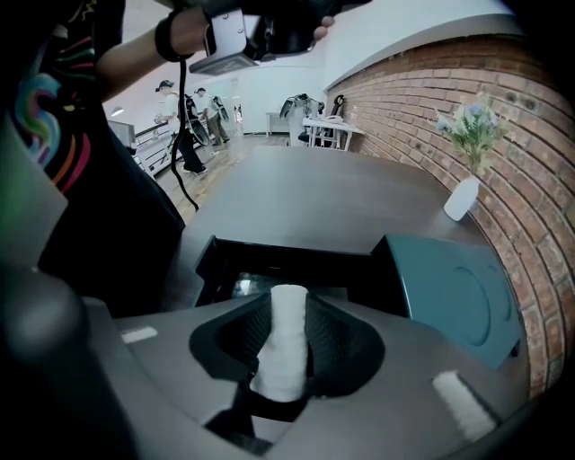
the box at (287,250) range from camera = 143mm
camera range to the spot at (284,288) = 107mm
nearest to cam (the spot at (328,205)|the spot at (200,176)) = The spot at (328,205)
